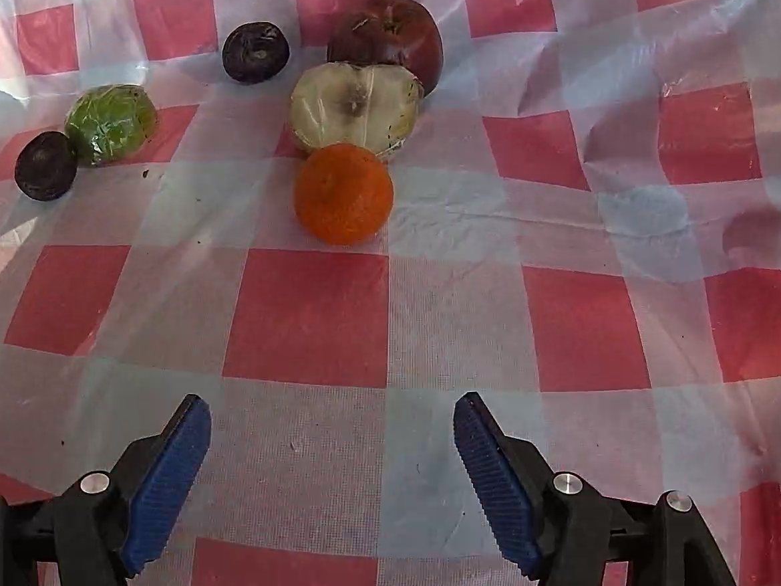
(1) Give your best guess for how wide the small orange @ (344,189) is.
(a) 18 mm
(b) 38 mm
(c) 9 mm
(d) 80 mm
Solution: b
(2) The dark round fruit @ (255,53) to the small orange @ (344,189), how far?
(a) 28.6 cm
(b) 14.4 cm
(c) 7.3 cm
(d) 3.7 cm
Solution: b
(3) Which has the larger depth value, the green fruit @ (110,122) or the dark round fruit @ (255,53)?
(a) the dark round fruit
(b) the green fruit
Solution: a
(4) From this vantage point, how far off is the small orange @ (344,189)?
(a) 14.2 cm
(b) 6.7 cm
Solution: a
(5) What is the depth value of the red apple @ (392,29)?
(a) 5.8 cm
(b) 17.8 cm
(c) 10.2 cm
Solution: b
